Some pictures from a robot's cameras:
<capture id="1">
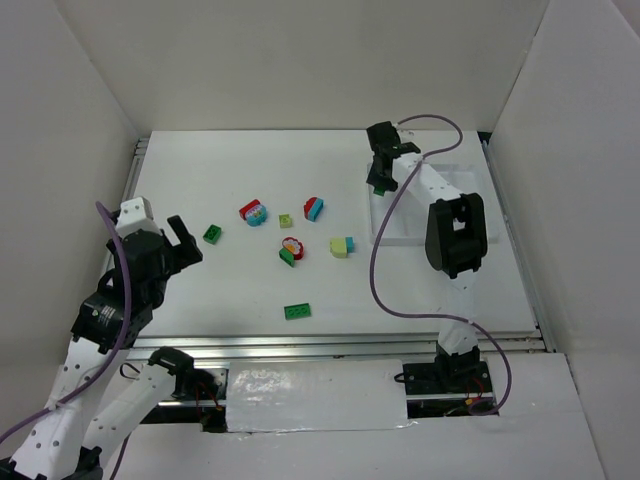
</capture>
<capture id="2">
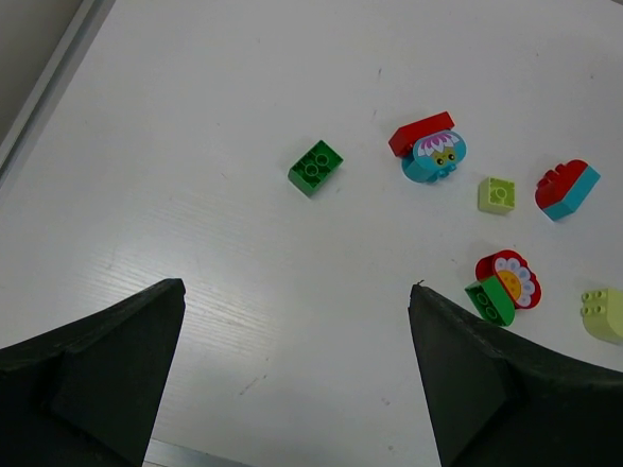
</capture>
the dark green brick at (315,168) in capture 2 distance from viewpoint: 40.8 centimetres
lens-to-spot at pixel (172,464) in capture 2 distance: 34.2 centimetres
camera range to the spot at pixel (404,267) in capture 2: 42.4 centimetres
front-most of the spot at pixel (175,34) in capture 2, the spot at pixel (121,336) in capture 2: the spot at pixel (121,336) in capture 2
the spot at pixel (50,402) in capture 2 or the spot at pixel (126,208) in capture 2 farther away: the spot at pixel (126,208) in capture 2
